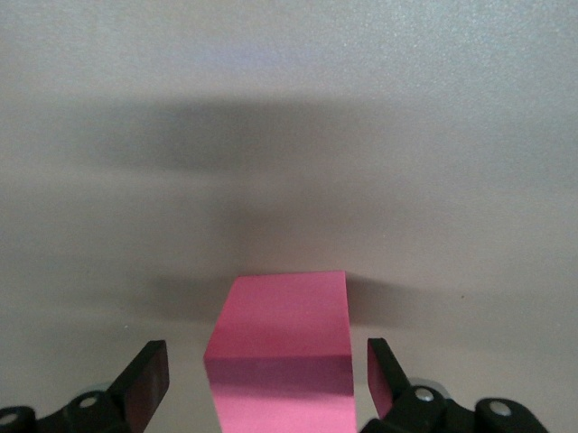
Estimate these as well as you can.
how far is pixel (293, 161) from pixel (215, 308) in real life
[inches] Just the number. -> 3.8
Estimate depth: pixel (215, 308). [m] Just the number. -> 0.199
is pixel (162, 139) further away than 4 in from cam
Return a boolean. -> true
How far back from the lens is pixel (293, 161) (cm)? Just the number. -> 16.1
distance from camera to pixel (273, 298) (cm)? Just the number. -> 16.2
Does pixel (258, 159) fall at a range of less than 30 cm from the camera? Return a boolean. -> true
